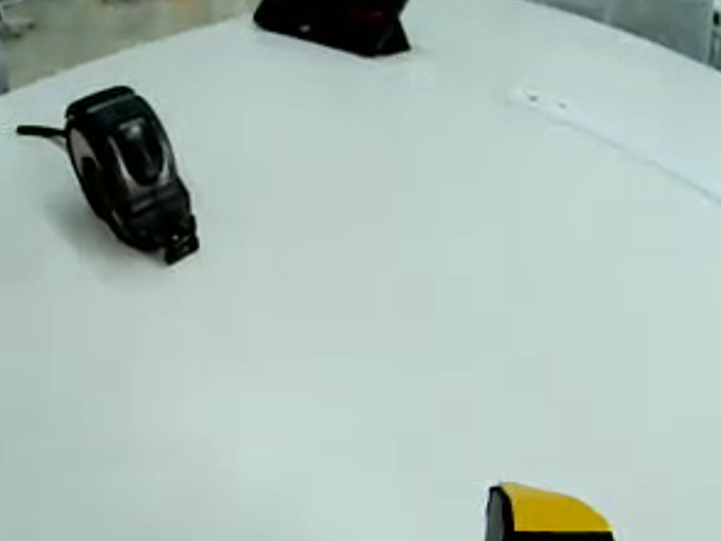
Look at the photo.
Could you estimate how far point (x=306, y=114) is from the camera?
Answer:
~41.4 centimetres.
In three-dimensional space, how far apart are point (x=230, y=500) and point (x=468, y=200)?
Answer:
~23.2 centimetres.
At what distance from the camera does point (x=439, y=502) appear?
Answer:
~18.5 centimetres.
